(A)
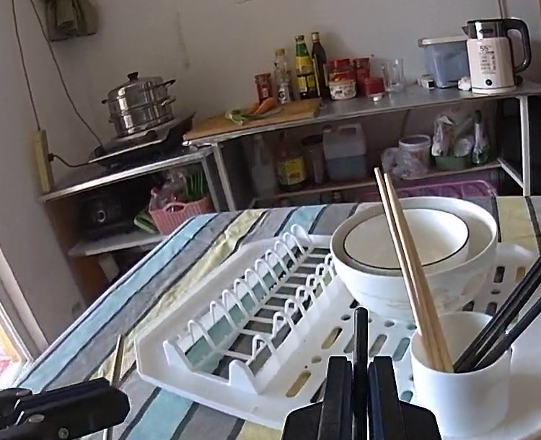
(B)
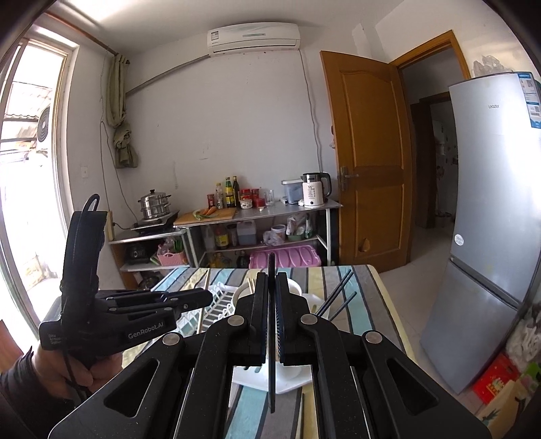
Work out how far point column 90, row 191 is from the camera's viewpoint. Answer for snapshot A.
170.6 centimetres.
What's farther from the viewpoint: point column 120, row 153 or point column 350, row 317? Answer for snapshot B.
Point column 120, row 153.
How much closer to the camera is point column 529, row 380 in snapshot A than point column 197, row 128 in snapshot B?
135.6 centimetres.
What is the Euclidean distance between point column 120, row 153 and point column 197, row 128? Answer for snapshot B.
78.0 centimetres.
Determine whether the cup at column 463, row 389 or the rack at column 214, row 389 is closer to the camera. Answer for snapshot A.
The cup.
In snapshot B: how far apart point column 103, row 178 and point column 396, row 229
256.8 centimetres.
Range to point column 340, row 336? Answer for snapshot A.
39.8 centimetres.
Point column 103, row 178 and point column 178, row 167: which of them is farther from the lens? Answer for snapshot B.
Point column 178, row 167.
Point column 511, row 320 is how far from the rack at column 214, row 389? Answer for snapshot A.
25.1 centimetres.
